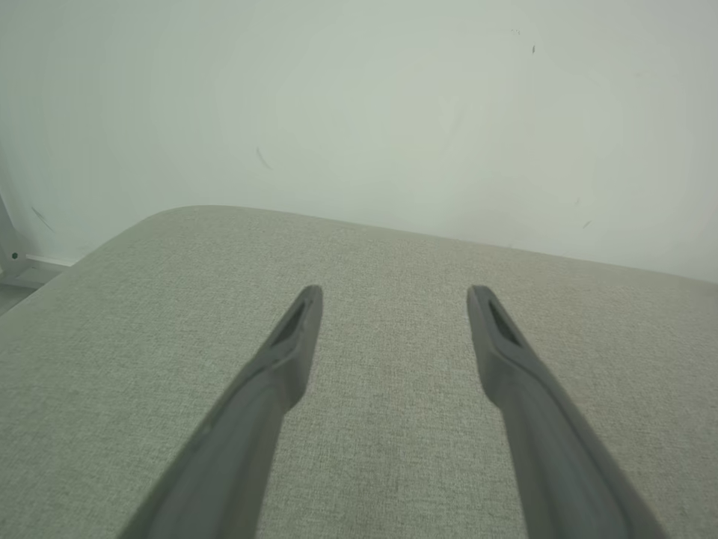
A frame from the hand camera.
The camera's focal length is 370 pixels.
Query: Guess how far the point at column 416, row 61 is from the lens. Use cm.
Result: 50.1
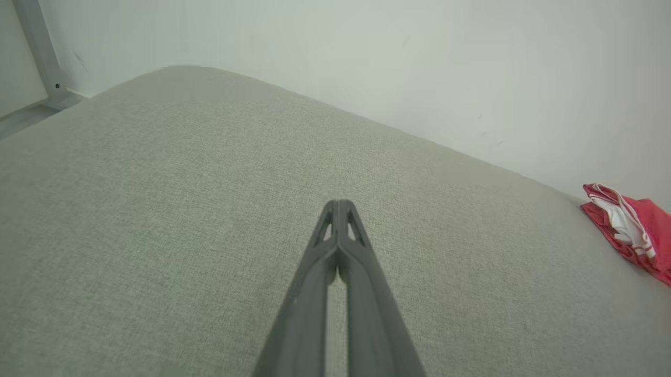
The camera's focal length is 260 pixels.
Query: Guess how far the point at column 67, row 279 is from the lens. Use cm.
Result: 14.3
